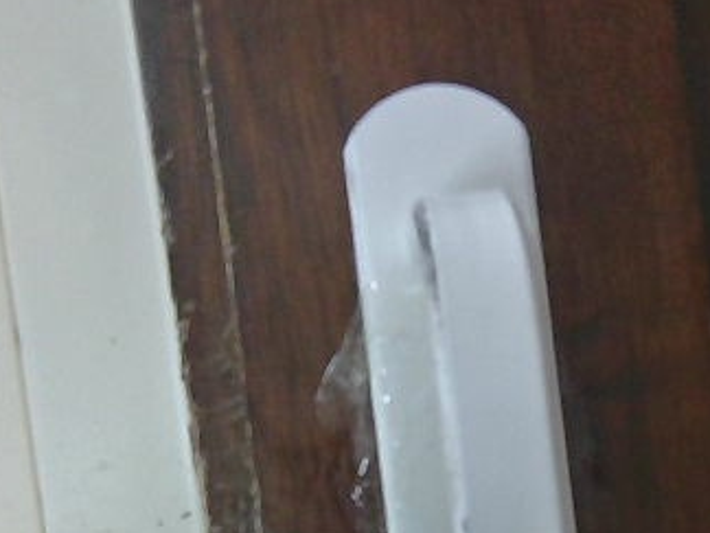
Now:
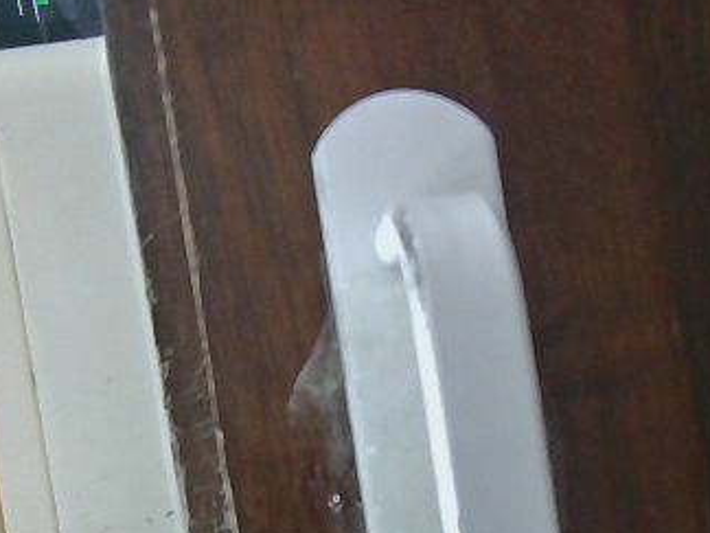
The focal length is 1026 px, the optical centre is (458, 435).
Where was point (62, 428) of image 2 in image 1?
[52, 401]
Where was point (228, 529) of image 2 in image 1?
[256, 530]
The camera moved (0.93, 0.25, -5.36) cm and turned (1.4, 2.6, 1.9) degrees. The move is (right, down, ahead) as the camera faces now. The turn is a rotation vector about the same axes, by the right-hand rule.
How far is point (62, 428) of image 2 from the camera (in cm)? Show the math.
Same point in image 1: (52, 401)
Lens distortion: small
Without the rotation = (52, 401) rotated by (-1.4, -2.6, -1.9) degrees = (-3, 440)
Parallax in x = -3 - 62 = -65 px
Pixels from centre = -3 - 458 = -461 px
Depth = (focal length · move right - pixels from centre · move ahead) / parallax = (1026 · 0.93 - (-461) · (-5.36)) / (-65) = (954.18 - 2470.96) / (-65) = -1516.78 / (-65) = 23.3 cm
